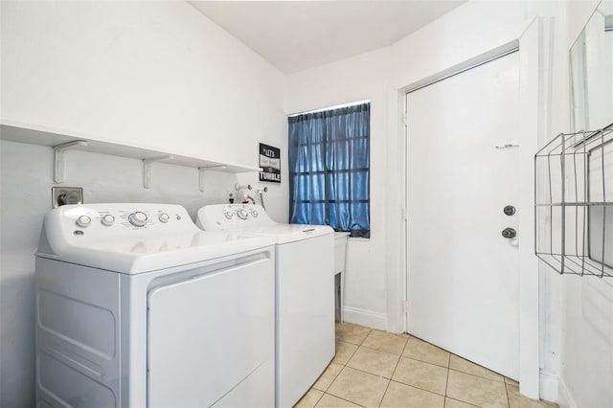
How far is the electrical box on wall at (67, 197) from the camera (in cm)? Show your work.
Edges: (51, 197), (83, 197)
True span: about 15.3 cm
Span in the image = 83 - 51 = 32 px
Focal length: about 270 px
Distance from the camera = focal length * true span / span in the image = 270 * 15.3 / 32 = 129.1 cm
